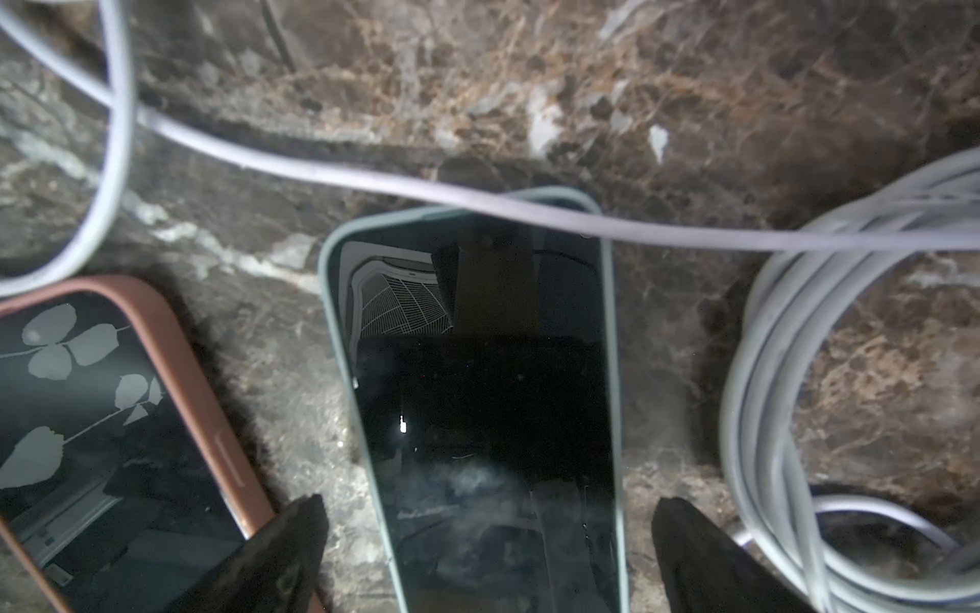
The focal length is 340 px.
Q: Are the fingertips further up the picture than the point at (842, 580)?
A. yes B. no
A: A
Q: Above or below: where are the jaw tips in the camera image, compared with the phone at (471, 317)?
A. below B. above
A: A
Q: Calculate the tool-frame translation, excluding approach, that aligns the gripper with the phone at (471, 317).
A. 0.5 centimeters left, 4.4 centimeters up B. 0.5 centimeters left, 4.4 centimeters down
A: A
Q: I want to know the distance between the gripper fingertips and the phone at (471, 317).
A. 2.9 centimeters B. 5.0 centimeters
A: B
